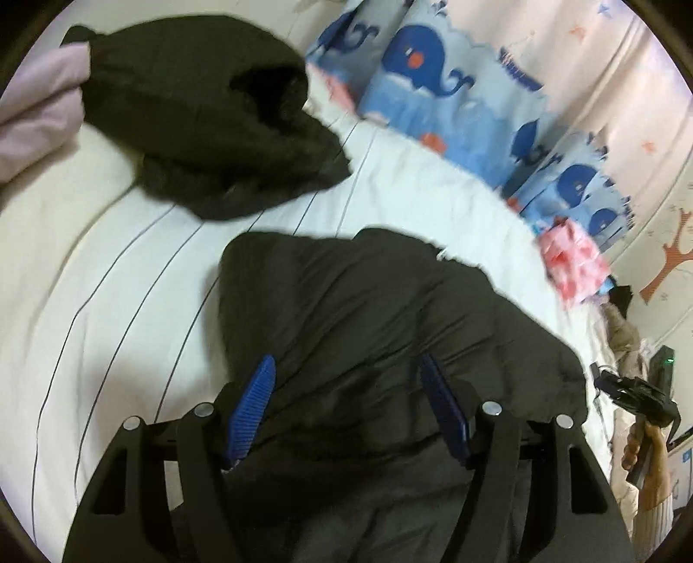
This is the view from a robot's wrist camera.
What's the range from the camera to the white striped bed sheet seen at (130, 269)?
17.4 cm or so.

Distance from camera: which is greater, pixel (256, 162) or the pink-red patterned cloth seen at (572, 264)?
The pink-red patterned cloth seen at (572, 264) is farther.

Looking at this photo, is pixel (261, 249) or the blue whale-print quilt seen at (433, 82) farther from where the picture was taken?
I'd go with the blue whale-print quilt seen at (433, 82).

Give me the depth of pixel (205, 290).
Maybe 19.9 cm.

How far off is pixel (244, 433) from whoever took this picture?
7.2 cm from the camera.

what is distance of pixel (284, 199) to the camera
I'd say 34.9 cm.

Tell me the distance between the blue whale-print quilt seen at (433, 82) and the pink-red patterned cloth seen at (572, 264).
Just about 69.0 cm.

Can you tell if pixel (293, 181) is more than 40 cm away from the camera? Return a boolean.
False

